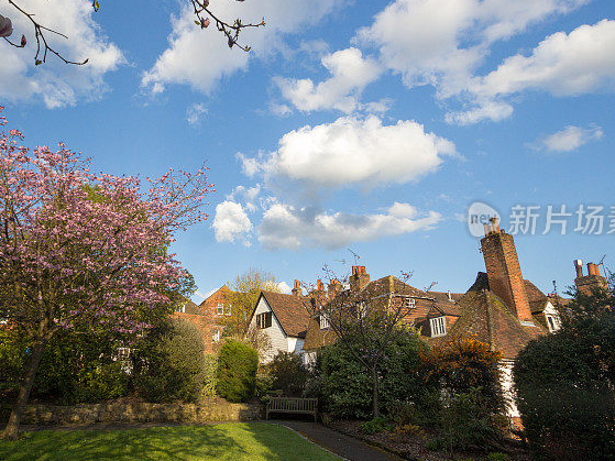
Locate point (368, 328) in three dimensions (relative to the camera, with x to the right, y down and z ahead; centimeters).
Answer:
(268, 448, 1881)

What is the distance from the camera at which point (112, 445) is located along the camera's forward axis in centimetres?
1016

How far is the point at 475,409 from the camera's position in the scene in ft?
44.9

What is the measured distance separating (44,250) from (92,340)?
6.28 metres

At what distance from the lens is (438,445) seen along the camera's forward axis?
13568 mm

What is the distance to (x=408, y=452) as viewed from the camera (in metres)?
13.2

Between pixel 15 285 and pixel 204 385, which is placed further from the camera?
pixel 204 385

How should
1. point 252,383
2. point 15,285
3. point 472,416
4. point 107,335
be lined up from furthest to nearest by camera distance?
point 252,383, point 107,335, point 472,416, point 15,285

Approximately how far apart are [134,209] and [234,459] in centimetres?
897

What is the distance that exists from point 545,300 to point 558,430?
1760cm

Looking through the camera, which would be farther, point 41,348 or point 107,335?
point 107,335

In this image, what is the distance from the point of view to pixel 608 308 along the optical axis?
494 inches

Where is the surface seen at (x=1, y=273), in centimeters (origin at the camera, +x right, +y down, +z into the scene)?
(-881, 124, 1075)

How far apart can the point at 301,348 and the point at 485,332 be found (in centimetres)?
1724

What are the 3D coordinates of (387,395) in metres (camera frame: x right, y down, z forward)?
(3.38, 7.14, 17.91)

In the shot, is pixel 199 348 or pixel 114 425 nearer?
pixel 114 425

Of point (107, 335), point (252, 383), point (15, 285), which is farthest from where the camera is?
point (252, 383)

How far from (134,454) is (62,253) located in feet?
20.8

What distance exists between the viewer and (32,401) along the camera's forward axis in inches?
614

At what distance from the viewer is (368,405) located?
1833 centimetres

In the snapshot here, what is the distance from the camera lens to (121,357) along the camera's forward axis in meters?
17.5

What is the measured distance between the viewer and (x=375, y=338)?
18.1m

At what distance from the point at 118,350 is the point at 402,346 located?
13056 mm
